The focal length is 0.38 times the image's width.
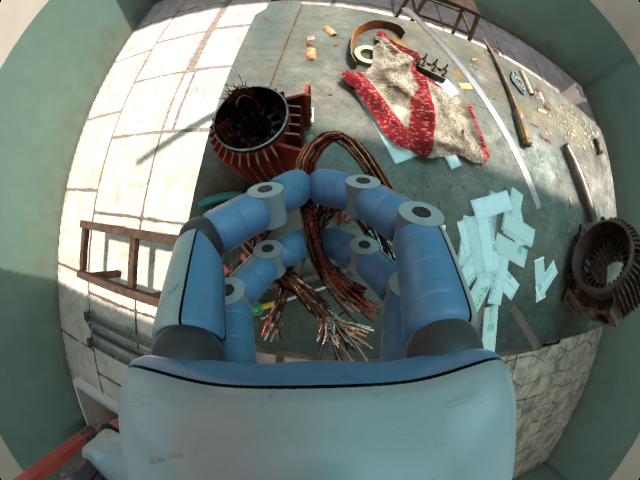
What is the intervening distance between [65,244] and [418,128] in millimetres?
2364

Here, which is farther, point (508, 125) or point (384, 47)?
point (508, 125)

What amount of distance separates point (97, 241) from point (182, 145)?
92.0 centimetres

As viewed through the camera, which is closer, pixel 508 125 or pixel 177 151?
pixel 508 125

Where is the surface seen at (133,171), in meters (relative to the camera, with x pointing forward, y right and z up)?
(1.176, -1.198, 0.440)

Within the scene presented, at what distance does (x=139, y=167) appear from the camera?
1.177 meters

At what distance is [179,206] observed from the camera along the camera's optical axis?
1169 mm

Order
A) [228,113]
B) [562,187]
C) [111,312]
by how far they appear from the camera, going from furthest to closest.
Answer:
[111,312]
[562,187]
[228,113]

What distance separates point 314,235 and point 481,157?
1.330ft

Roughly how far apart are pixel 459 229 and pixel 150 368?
435 millimetres

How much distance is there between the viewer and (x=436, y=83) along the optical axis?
38.1cm

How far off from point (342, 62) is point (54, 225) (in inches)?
92.04

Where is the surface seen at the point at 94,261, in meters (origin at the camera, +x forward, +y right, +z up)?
(1.149, -1.573, -0.150)

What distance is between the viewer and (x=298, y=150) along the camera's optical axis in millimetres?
274

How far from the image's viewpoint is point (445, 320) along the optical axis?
1.78 inches

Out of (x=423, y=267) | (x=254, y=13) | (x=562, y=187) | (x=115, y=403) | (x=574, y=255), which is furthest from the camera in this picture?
(x=254, y=13)

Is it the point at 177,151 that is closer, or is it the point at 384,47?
the point at 384,47

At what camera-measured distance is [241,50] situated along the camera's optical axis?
0.380m

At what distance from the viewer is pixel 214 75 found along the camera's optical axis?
1.207m

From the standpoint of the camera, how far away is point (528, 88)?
0.379m

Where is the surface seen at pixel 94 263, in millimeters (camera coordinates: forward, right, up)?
(1148, -1574, -164)

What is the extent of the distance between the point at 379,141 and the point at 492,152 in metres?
0.249

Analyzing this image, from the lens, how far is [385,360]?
7.8 cm
